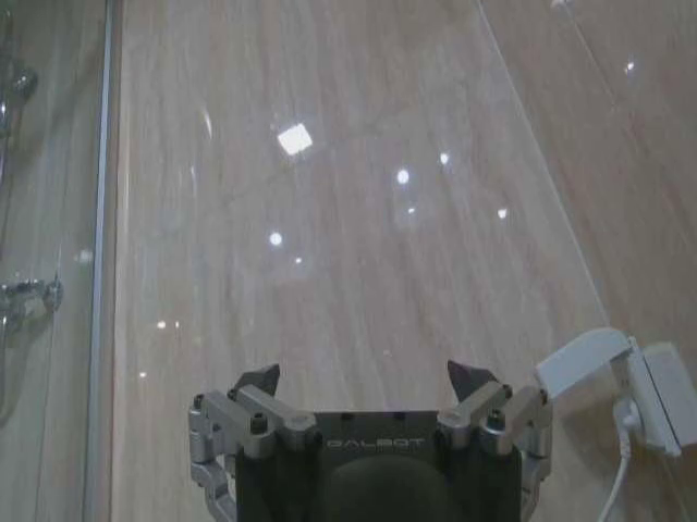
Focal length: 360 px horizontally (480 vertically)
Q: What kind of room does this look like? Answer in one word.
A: Bathroom
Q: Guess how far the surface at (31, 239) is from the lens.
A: 104.0 cm
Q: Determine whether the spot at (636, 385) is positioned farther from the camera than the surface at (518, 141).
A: No
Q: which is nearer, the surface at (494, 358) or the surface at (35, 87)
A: The surface at (494, 358)
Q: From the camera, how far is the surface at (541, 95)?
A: 67.4 cm
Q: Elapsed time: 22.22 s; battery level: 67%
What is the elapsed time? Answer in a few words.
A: 22.22 s
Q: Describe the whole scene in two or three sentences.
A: A dark gripper with grey metal jaws faces a glossy beige wall that reflects several bright lights. On the left, shiny plumbing fittings can be seen past a vertical metal strip. At the lower right, a white device with a cord is on the wall.
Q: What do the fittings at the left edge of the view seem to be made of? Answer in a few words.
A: Shiny chrome-like metal
